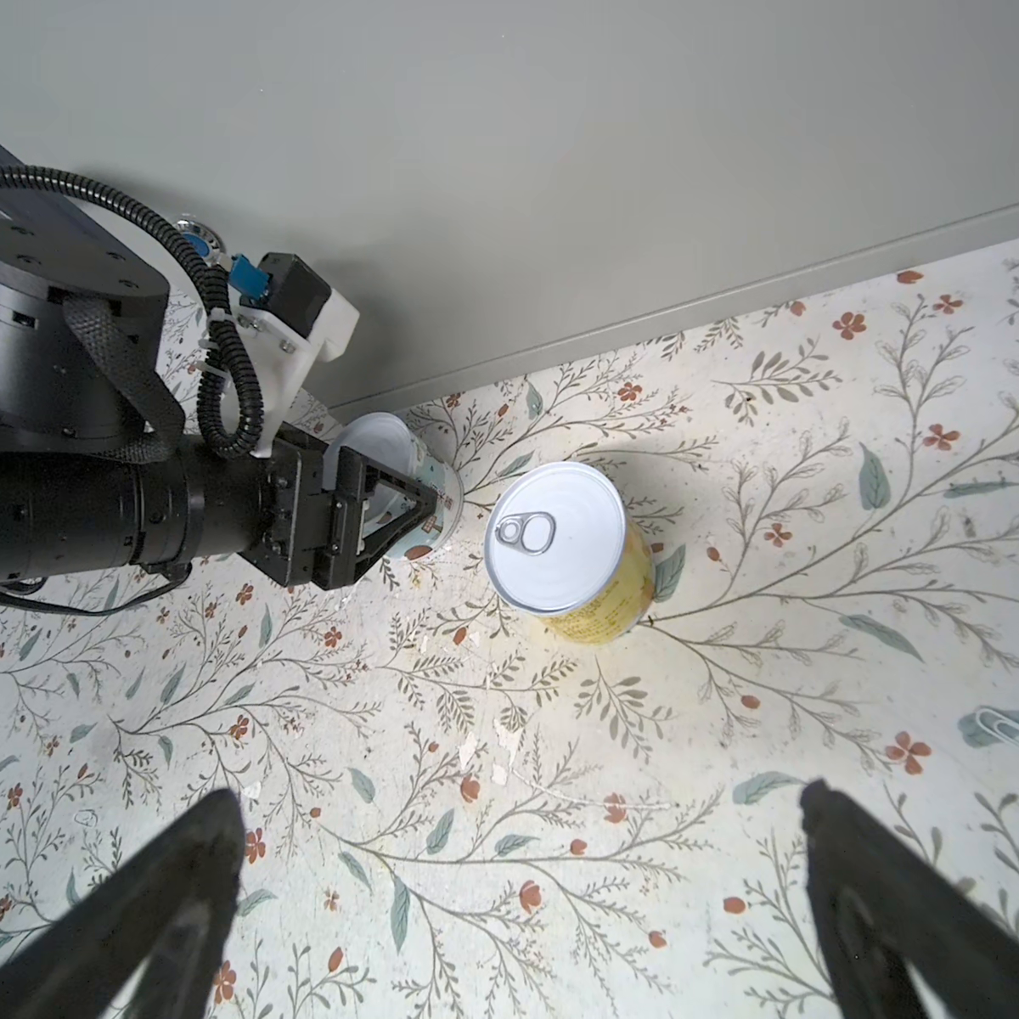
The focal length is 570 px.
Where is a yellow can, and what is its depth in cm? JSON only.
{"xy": [566, 537], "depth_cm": 27.8}
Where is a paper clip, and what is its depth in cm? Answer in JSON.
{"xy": [1016, 733], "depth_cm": 22.4}
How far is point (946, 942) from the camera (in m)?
0.063
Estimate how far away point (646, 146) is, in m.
0.269
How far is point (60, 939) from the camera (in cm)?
6.4
